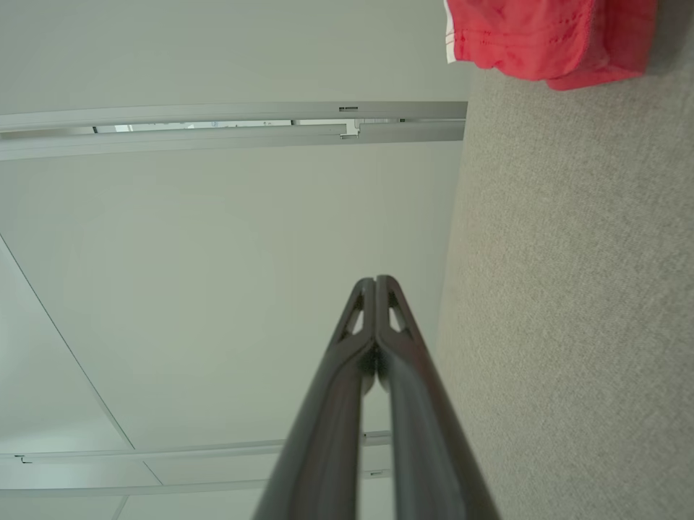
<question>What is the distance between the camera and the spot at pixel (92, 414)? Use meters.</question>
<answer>1.030 m.</answer>
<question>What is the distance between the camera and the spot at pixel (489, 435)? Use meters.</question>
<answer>0.312 m.</answer>
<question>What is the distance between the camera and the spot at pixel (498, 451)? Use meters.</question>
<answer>0.295 m.</answer>
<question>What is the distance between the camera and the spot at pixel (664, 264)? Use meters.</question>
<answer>0.132 m.</answer>
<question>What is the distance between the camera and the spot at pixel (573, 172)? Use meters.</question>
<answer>0.183 m.</answer>
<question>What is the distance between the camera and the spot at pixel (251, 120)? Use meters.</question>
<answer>0.649 m.</answer>
